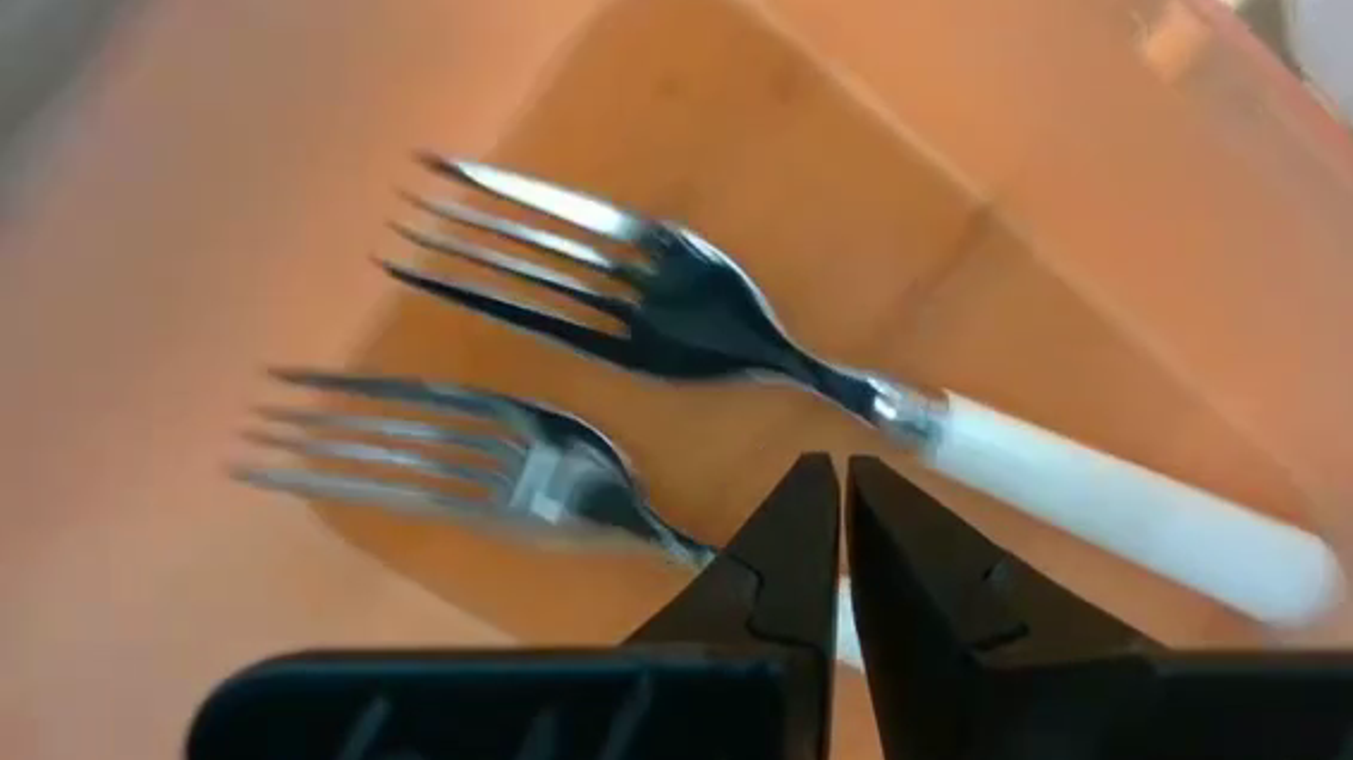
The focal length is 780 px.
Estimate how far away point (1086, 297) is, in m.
0.13
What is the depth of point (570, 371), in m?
0.12
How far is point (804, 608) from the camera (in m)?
0.06
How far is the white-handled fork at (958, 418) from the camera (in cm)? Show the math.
Actual span ≈ 16.5 cm
Edges: (421, 207), (1339, 569)
Apparent span = √((1339 − 421)² + (569 − 207)²) = 987 px
Depth = focal length × actual span / apparent span = 780 × 16.5 / 987 = 13.0 cm
